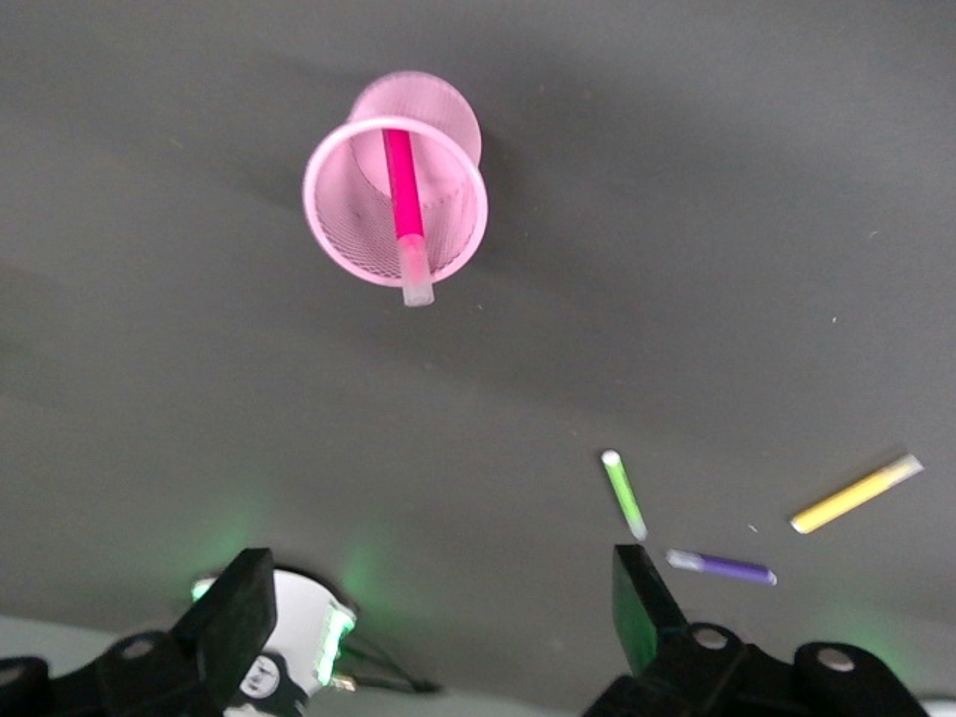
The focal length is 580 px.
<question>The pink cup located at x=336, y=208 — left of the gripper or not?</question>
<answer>Yes</answer>
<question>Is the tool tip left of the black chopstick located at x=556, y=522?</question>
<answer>I can't find the black chopstick in this picture.</answer>
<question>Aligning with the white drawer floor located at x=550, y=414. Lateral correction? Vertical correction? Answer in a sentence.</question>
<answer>No white drawer floor in view, so I can't say.</answer>
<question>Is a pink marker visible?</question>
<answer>Yes</answer>
